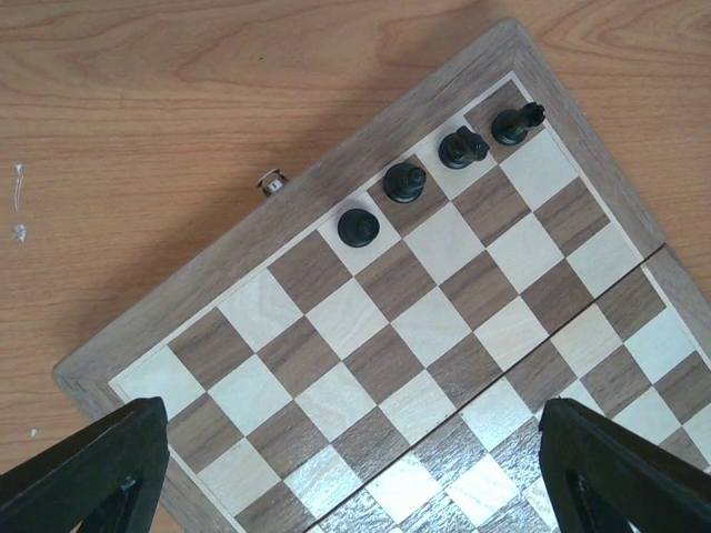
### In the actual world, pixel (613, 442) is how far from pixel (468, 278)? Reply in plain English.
distance from pixel (613, 442) to pixel (468, 278) is roughly 15.2cm

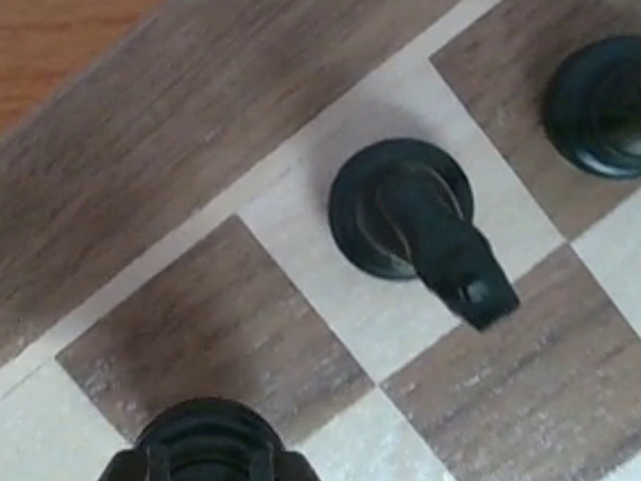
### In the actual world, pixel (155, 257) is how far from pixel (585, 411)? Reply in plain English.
distance from pixel (155, 257) to pixel (585, 411) is roughly 6.0cm

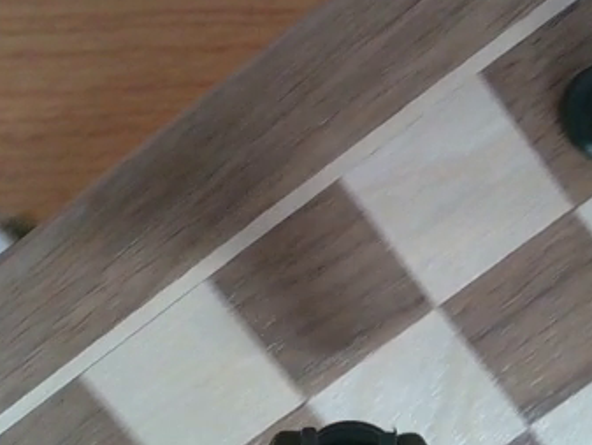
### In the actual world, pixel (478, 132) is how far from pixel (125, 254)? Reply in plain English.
distance from pixel (478, 132) to pixel (125, 254) is roughly 6.7cm

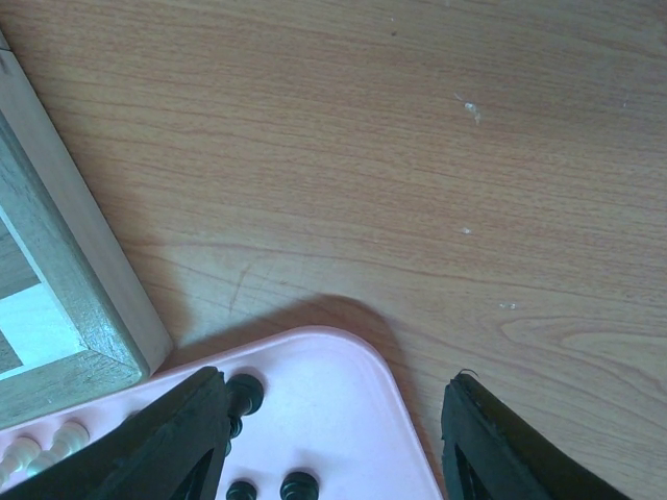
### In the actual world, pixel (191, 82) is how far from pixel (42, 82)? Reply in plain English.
distance from pixel (191, 82) to pixel (42, 82) is roughly 6.4cm

